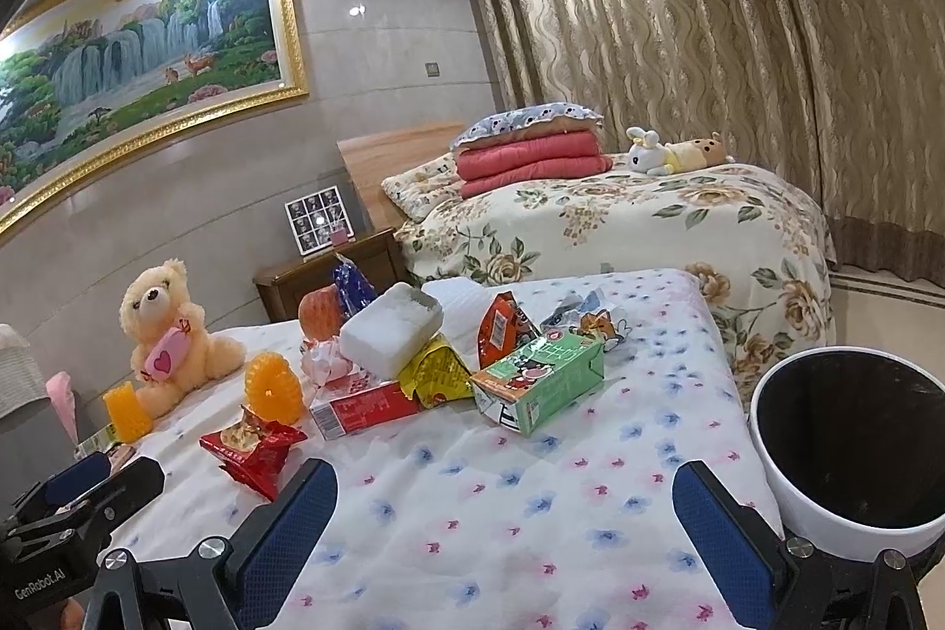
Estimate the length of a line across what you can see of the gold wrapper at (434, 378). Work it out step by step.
Physical size ≈ 4.2 cm
Edges: (416, 354), (451, 400)
Size in pixels = √((451 - 416)² + (400 - 354)²) = 58 px
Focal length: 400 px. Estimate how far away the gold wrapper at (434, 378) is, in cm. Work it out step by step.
Distance from the camera = focal length × physical size / size in pixels = 400 × 4.2 / 58 = 29.0 cm
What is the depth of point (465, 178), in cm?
146.2
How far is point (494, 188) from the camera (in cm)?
141.8
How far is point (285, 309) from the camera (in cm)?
123.9
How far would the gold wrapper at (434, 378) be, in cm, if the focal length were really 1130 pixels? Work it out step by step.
Distance from the camera = focal length × physical size / size in pixels = 1130 × 4.2 / 58 = 81.8 cm
